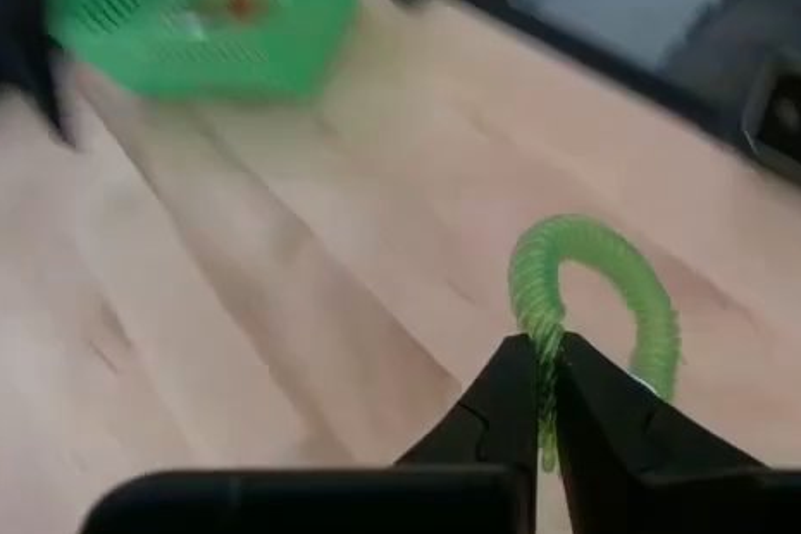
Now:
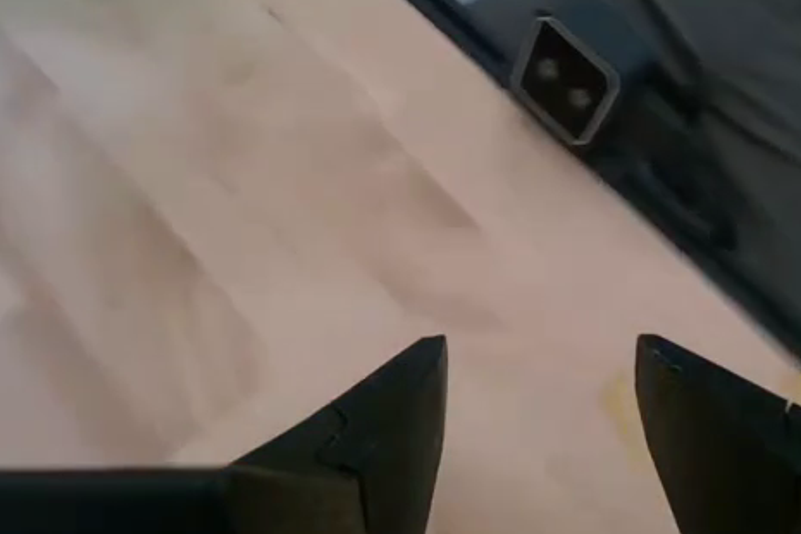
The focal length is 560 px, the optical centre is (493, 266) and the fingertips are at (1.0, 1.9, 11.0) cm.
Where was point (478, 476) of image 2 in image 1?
out of view
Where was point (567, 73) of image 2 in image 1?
out of view
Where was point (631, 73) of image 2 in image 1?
out of view
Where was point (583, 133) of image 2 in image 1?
out of view
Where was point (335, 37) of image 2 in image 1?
[538, 131]
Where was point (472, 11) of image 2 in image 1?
[669, 69]
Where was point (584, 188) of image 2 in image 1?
out of view
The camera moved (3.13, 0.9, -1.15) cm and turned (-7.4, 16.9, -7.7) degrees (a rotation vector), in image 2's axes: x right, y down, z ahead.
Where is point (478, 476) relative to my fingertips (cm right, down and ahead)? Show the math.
In image 1: out of view, so can't triangulate
Estimated depth ≈ 19.2 cm
Right of the camera = (x - centre x) * depth / focal length = (478 - 493) * 19.2 / 560 = -0.5 cm
Down from the camera = (y - centre y) * depth / focal length = (476 - 266) * 19.2 / 560 = 7.2 cm
From the fingertips = (right, down, depth) - fingertips = (-0.5, 7.2, 19.2) - (1.0, 1.9, 11.0) = (-1.5, 5.3, 8.2) cm
Is that point where the fingertips would close? no
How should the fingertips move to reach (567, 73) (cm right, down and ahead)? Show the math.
In image 1: out of view, so can't triangulate
Estimated depth ≈ 21.7 cm
Right of the camera = (x - centre x) * depth / focal length = (567 - 493) * 21.7 / 560 = 2.9 cm
Down from the camera = (y - centre y) * depth / focal length = (73 - 266) * 21.7 / 560 = -7.5 cm
From the fingertips = (right, down, depth) - fingertips = (2.9, -7.5, 21.7) - (1.0, 1.9, 11.0) = (1.9, -9.4, 10.7) cm
Is that point where the fingertips would close? no
